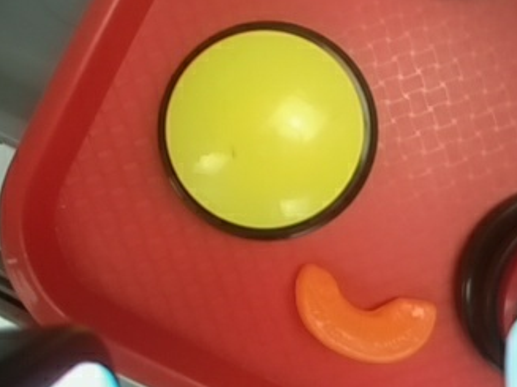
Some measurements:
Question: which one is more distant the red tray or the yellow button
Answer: The red tray.

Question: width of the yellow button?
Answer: 0.076 metres.

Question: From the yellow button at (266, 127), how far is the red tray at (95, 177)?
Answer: 0.083 metres.

